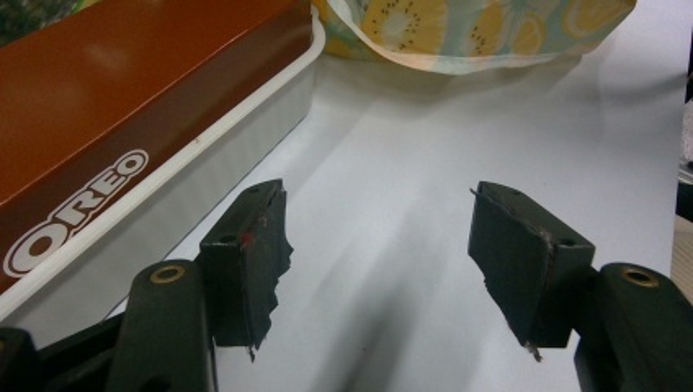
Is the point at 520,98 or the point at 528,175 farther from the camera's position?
the point at 520,98

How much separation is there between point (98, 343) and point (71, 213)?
0.041m

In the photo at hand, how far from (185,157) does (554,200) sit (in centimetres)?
15.9

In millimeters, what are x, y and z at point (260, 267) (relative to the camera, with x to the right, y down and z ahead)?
(-19, 16, 78)

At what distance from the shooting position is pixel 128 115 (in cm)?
9.1

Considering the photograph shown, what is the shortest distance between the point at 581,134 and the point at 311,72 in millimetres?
150

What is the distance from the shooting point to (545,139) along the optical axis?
7.37 inches

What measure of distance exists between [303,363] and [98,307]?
0.219 ft

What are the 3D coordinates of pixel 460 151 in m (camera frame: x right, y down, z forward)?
(0.057, -0.023, 0.177)

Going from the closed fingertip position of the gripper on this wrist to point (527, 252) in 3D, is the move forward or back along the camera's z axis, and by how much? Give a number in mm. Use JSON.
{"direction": "back", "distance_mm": 37}

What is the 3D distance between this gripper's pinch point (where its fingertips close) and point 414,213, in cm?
4.4

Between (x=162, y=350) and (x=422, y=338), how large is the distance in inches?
3.75

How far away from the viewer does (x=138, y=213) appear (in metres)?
0.104

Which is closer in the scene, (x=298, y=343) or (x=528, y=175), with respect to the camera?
(x=298, y=343)

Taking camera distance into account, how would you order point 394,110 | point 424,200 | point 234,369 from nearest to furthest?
point 234,369
point 424,200
point 394,110

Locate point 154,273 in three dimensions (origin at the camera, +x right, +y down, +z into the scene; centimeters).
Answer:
(-3.7, 1.5, 6.7)

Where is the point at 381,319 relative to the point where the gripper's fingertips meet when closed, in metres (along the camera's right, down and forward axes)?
(0.003, 0.037, 0.013)

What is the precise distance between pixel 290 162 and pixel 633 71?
23.6cm

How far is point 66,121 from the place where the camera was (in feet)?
0.289

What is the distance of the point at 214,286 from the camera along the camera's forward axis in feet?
0.230

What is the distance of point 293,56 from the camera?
5.55 inches

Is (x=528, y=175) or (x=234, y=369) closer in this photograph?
(x=234, y=369)

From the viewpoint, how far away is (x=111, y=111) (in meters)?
0.091

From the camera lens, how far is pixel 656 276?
0.214ft

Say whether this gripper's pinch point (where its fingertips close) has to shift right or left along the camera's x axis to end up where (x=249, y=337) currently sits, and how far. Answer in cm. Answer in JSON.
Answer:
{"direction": "left", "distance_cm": 2.9}

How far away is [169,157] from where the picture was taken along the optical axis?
107mm

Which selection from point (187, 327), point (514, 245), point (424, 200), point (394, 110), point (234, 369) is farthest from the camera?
point (394, 110)
